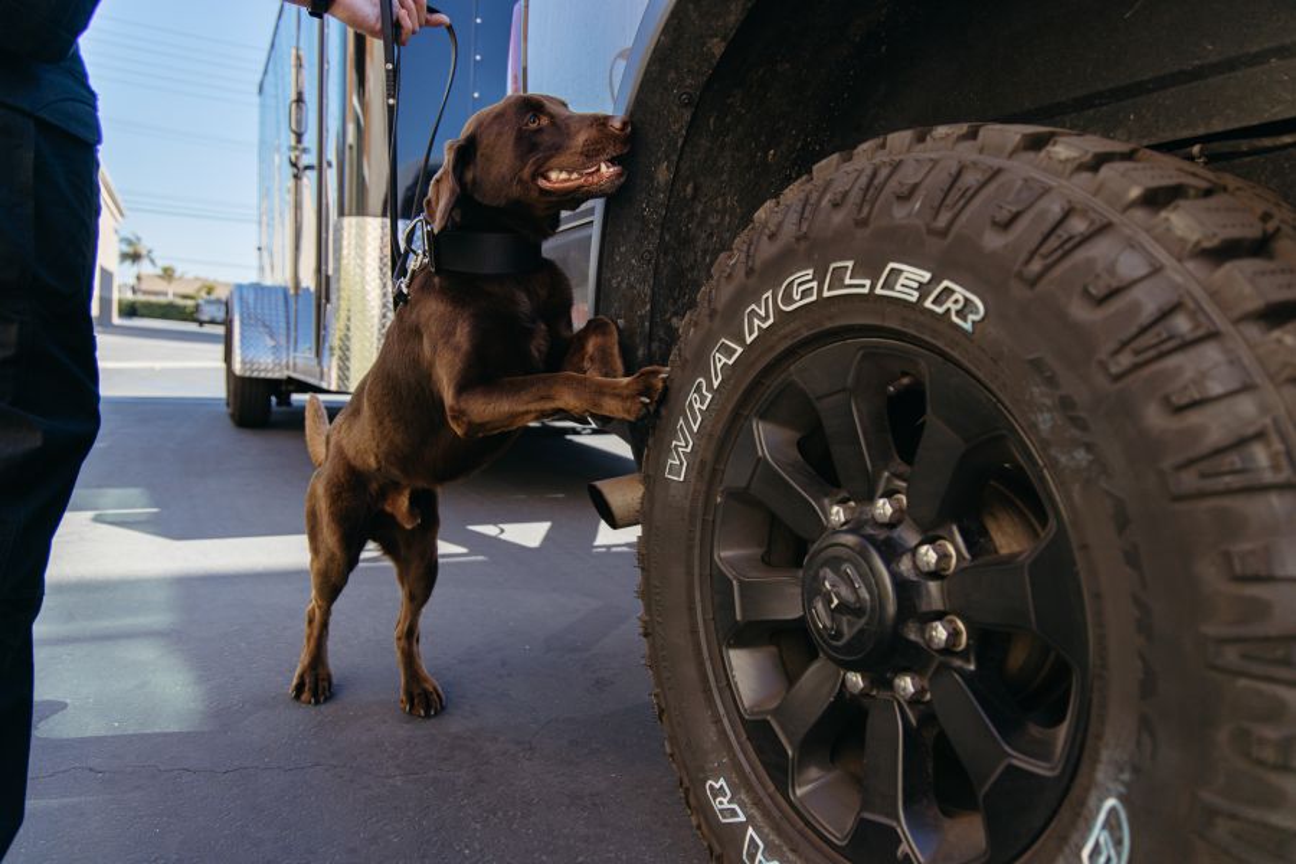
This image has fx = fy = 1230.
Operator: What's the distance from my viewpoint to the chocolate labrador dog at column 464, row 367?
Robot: 1.60 meters
